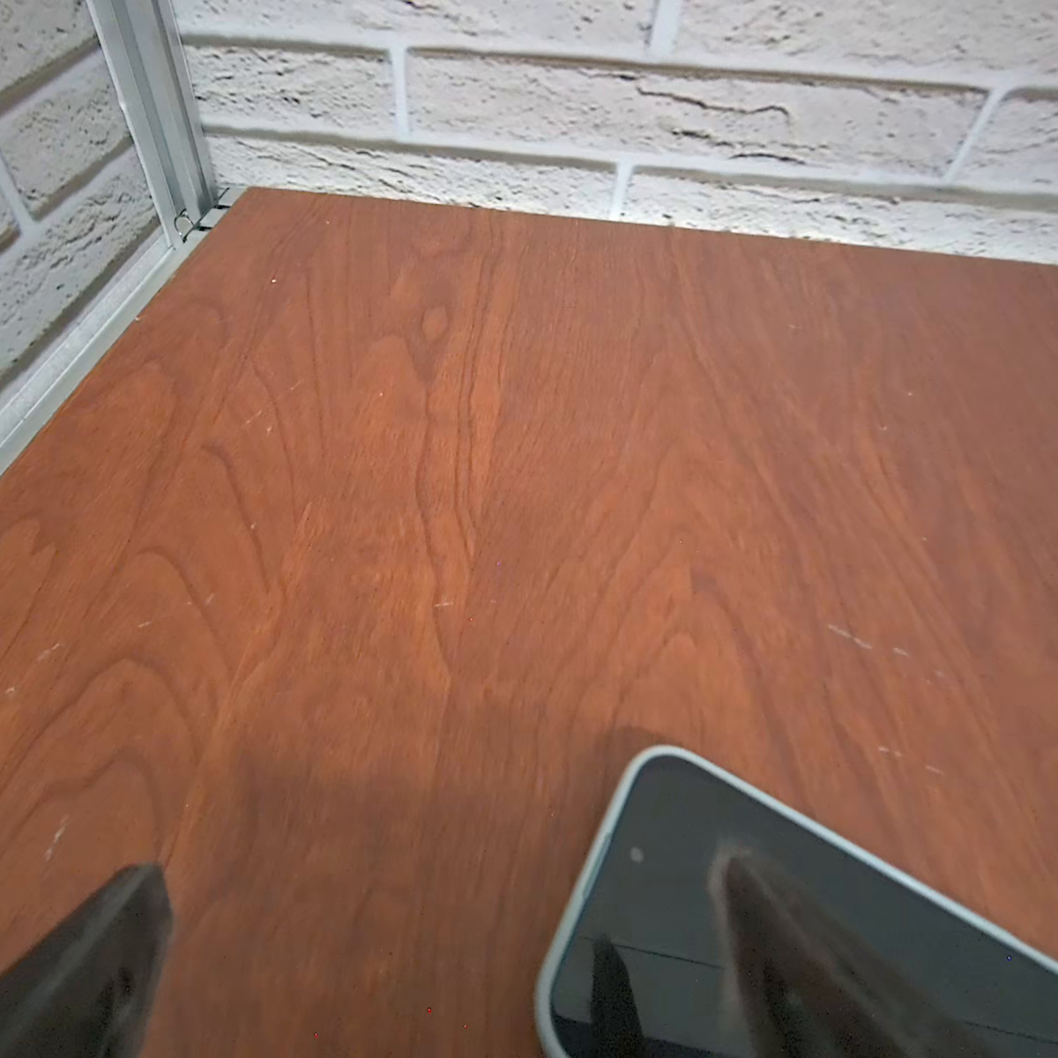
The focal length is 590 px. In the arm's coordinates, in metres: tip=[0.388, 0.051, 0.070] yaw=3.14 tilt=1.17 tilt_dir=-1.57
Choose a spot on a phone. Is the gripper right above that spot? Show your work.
Phone: pixel (741, 938)
Going straight down, the gripper lands at: (450, 941)
Gap right in the image ≈ 0.044 m
Gap up in the image ≈ -0.008 m
Image right, in the arm's axes = (cos(yaw), sin(yaw)) = (cos(3.14), sin(3.14)) = (-1.000, 0.002)
Image up, in the arm's axes = (-sin(yaw), cos(yaw)) = (-0.002, -1.000)
Move = gap right × image right + gap up × image up = 0.044 × (-1.000, 0.002) + (-0.008) × (-0.002, -1.000) = (-0.044, 0.008) m
Goal = tip + move = (0.388, 0.051) + (-0.044, 0.008) = (0.344, 0.059) m
Distance to move = √((-0.044)² + 0.008²) = 0.045 m
Lined up (within 0.02 m)? 0.045 ≥ 0.02, so no
